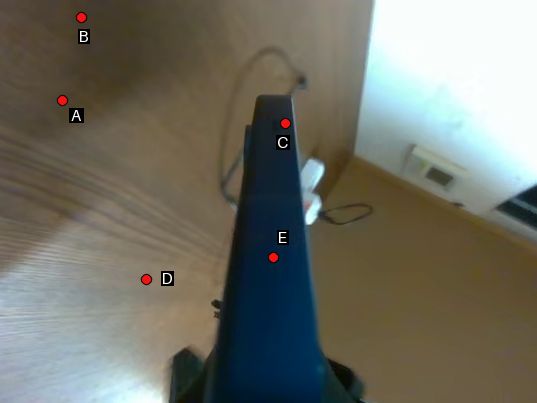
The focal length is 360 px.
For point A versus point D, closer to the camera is point A.
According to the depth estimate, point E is 7.8 cm from the camera.
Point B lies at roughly 17.0 cm from the camera.
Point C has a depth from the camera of 12.3 cm.
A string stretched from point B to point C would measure 12.0 cm.
